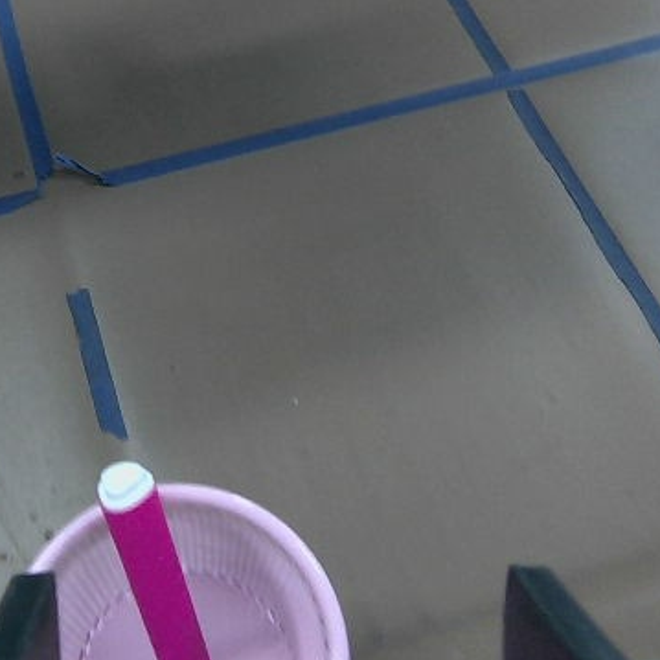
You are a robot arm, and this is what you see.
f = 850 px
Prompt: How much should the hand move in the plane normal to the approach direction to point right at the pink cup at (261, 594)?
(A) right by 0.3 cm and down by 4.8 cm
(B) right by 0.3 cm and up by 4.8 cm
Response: (A) right by 0.3 cm and down by 4.8 cm

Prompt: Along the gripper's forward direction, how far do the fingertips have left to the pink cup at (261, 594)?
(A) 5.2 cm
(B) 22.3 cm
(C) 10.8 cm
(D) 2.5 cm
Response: (C) 10.8 cm

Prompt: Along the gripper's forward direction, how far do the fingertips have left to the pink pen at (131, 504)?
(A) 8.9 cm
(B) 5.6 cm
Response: (B) 5.6 cm

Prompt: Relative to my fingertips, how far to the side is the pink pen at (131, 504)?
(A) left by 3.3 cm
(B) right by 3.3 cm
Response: (A) left by 3.3 cm

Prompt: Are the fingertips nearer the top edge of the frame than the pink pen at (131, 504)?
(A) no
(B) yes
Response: (A) no

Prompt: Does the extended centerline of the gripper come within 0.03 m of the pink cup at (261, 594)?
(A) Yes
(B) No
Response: (B) No

